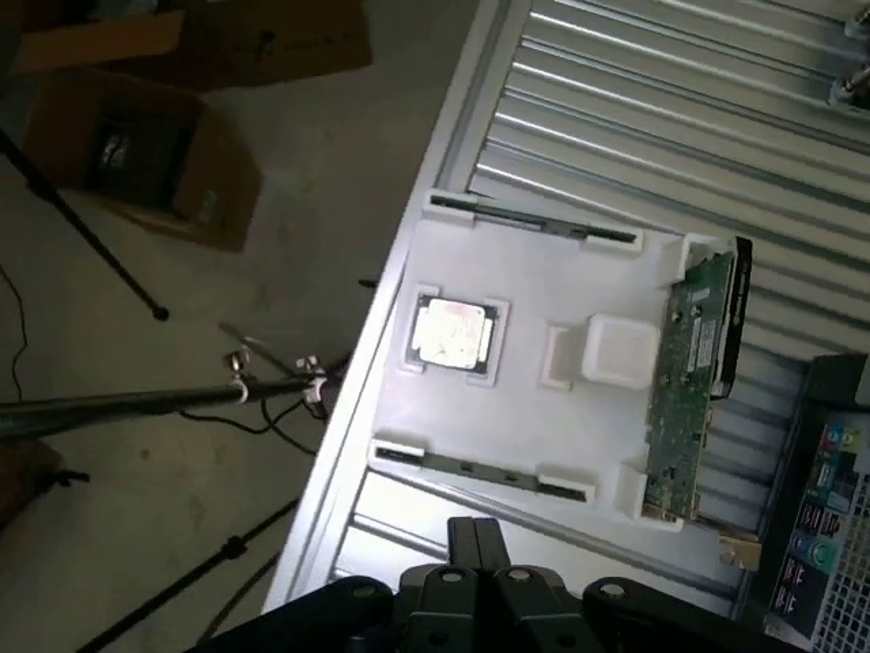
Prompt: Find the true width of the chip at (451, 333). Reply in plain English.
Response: A grasp on the chip at (451, 333) requires a jaw opening of about 53 millimeters.

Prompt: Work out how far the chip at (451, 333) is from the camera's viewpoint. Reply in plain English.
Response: The chip at (451, 333) is at a depth of 353 millimeters.

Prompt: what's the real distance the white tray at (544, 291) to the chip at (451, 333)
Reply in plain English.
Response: The white tray at (544, 291) and the chip at (451, 333) are 71 millimeters apart.

